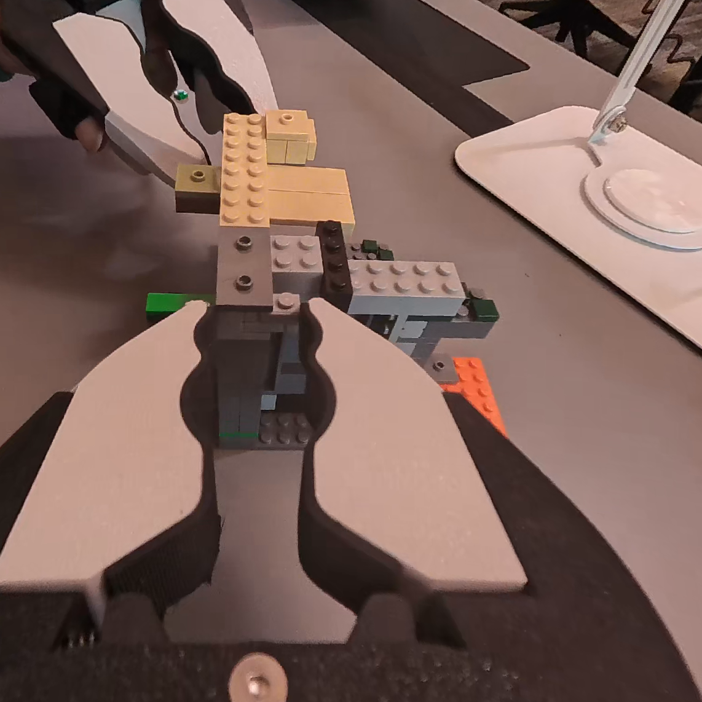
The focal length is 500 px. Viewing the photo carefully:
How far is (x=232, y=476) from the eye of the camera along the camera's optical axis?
202mm

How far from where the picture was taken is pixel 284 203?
17.8 cm

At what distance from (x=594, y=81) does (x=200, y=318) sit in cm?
50.7

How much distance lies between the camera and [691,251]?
349 mm

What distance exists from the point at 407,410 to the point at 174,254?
21.5 centimetres

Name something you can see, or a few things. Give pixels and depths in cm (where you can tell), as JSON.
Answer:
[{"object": "grey tile", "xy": [243, 267], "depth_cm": 14.2}, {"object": "model", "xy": [281, 196]}]

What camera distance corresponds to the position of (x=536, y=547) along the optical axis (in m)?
0.074

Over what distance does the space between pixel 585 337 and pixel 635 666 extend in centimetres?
25.0

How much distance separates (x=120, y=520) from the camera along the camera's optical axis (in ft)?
0.215

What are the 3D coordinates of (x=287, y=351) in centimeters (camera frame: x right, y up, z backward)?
(-2.4, 0.0, -17.3)

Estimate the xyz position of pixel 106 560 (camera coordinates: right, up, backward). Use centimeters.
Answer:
(-3.3, -2.7, -6.1)

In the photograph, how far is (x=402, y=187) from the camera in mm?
342

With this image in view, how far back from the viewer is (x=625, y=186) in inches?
14.38

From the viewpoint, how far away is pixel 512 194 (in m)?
0.352
